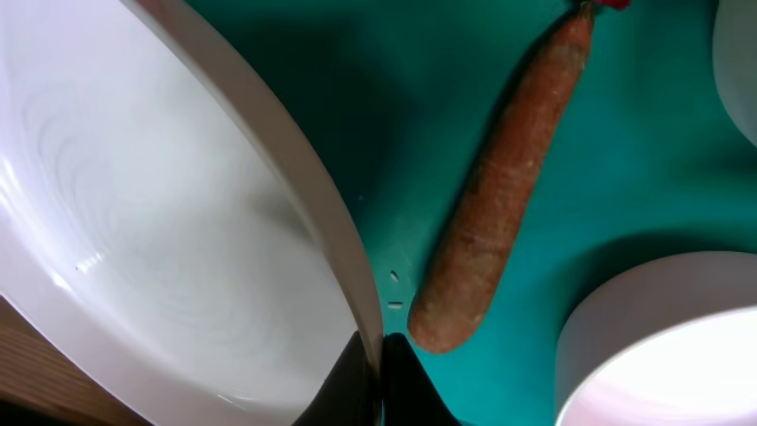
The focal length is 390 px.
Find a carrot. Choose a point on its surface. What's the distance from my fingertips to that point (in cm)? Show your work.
Where the fingertips would meet: at (375, 350), depth: about 9.5 cm
Carrot: at (453, 299), depth: about 13.9 cm
Forward = object depth - fingertip depth = 13.9 - 9.5 = 4.4 cm
Right of the fingertips: about 2.8 cm
Down from the fingertips: about -0.3 cm
Straight-line distance = sqrt(forward^2 + right^2 + down^2) = sqrt(4.4^2 + 2.8^2 + (-0.3)^2) = 5.2 cm
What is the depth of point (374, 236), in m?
0.165
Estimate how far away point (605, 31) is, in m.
0.119
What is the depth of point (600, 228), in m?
0.145
